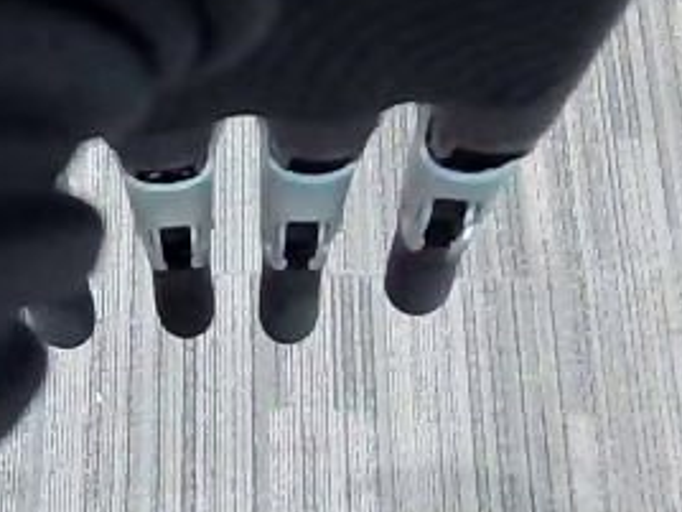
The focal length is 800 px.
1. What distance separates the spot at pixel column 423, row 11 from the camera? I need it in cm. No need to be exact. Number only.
9
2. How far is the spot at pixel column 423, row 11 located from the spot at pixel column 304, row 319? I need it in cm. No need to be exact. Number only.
15
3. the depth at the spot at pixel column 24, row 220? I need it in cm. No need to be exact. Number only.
6
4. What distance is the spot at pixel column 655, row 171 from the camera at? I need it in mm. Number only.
806
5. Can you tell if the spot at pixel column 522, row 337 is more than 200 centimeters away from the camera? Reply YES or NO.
NO
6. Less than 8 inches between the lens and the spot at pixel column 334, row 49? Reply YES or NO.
YES
